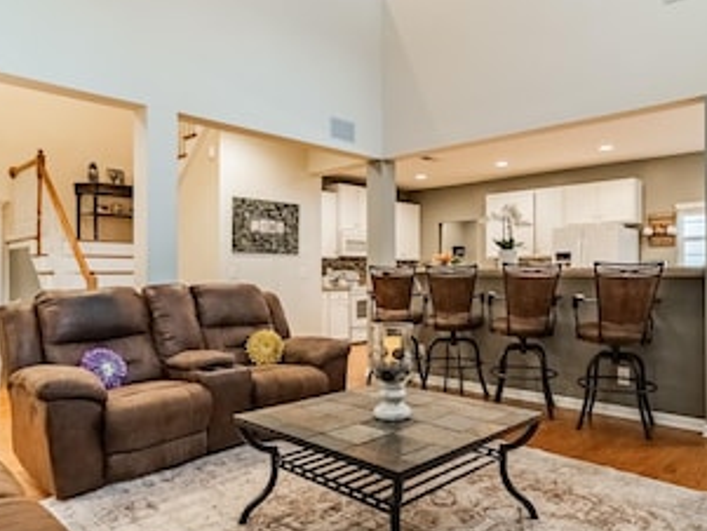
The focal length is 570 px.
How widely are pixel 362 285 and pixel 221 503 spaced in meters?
5.56

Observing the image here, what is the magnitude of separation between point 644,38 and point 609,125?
157 cm

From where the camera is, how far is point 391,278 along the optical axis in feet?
15.2

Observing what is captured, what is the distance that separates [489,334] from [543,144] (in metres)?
2.57

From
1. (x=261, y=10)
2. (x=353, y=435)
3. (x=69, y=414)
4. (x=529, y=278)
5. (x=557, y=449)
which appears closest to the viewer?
(x=353, y=435)

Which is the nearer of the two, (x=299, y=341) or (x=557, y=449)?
(x=557, y=449)

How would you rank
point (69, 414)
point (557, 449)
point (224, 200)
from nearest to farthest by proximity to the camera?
point (69, 414) < point (557, 449) < point (224, 200)

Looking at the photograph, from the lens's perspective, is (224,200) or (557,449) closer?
(557,449)

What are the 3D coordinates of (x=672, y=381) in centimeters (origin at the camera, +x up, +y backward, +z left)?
(-81, -382, -223)

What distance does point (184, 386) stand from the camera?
3.17 m

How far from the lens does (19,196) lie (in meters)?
7.02

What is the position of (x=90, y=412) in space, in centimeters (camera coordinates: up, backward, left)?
(-70, -273, 124)

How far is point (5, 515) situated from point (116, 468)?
140 centimetres

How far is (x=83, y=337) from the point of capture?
11.0 feet

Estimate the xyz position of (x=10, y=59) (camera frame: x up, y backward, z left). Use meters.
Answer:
(1.24, -3.54, 2.07)

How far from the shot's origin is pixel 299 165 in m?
7.14

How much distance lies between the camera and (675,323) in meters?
3.83

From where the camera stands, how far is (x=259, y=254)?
6688 mm

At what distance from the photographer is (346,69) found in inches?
217

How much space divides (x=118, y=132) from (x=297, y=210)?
280 centimetres

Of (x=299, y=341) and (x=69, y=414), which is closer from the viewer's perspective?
(x=69, y=414)

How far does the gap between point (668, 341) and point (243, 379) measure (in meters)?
2.90

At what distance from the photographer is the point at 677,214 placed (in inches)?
268
